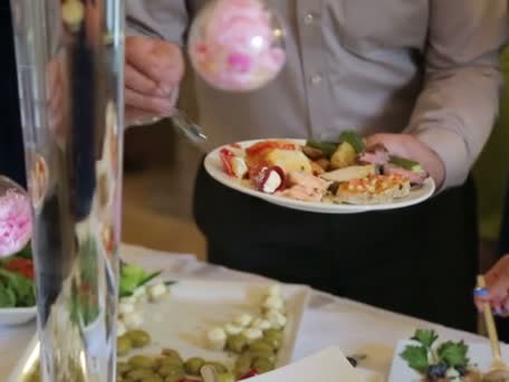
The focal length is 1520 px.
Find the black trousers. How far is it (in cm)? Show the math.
Position in the image: (354, 249)
Edge pixels: (195, 220), (477, 269)
Apparent span = √((477 − 195)² + (269 − 220)²) = 286 px
Real span ≈ 41.5 cm
Distance = focal length × real span ÷ apparent span = 1520 × 41.5 ÷ 286 = 220.6 cm
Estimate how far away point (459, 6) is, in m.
2.037
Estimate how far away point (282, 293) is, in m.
1.887
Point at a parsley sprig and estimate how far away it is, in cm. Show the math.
Position in the image: (434, 353)
Edge pixels: (404, 350), (468, 359)
Apparent span = √((468 − 404)² + (359 − 350)²) = 65 px
Real span ≈ 7.1 cm
Distance = focal length × real span ÷ apparent span = 1520 × 7.1 ÷ 65 = 166.0 cm
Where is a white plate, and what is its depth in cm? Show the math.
Position in the image: (308, 206)
Edge pixels: (208, 172), (422, 201)
Apparent span = √((422 − 208)² + (201 − 172)²) = 216 px
Real span ≈ 23.3 cm
Distance = focal length × real span ÷ apparent span = 1520 × 23.3 ÷ 216 = 164.0 cm
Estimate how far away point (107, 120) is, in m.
1.191
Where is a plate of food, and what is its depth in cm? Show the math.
Position in the image: (320, 174)
Edge pixels: (204, 163), (434, 185)
Apparent span = √((434 − 204)² + (185 − 163)²) = 231 px
Real span ≈ 25.3 cm
Distance = focal length × real span ÷ apparent span = 1520 × 25.3 ÷ 231 = 166.5 cm
